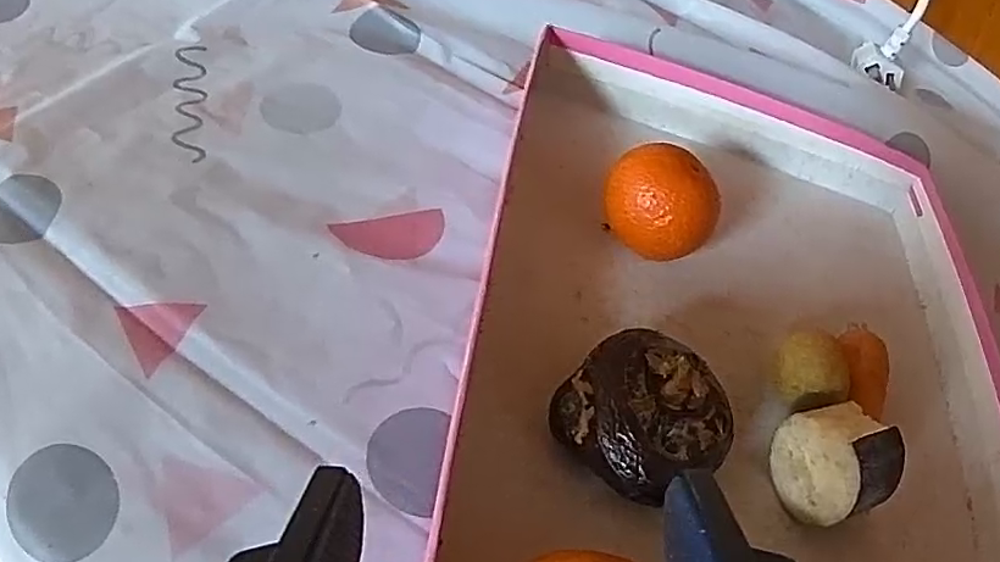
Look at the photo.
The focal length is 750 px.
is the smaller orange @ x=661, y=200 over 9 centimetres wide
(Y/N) N
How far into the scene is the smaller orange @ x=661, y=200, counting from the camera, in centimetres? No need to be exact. 23 centimetres
